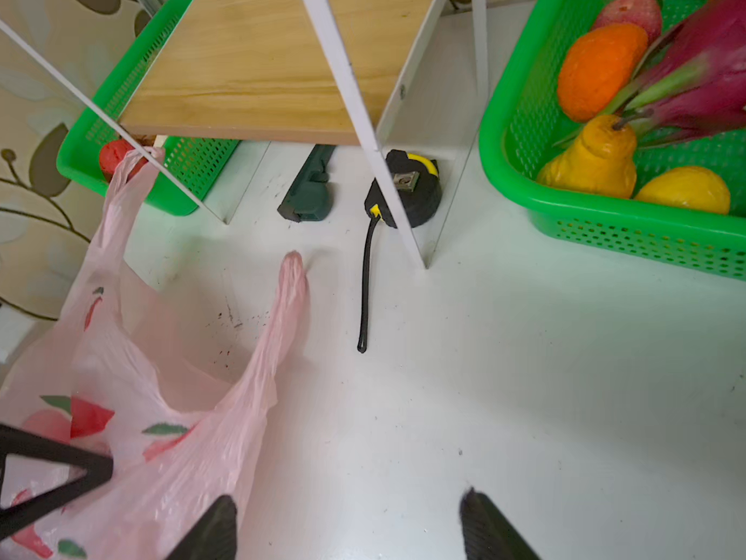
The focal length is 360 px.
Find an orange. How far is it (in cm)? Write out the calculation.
Position in the image: (602, 59)
Opposite edges: (574, 43), (622, 87)
Span in the image = sqrt((622 - 574)^2 + (87 - 43)^2) = 65 px
True span: about 5.2 cm
Distance from the camera = focal length * true span / span in the image = 360 * 5.2 / 65 = 28.8 cm
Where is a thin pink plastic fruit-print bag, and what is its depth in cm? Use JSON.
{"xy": [91, 385], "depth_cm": 27.1}
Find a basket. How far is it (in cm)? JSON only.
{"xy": [734, 245], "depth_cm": 18.5}
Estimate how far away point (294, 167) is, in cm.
47.6
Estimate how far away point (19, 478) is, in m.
0.250
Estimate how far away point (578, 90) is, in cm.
29.9
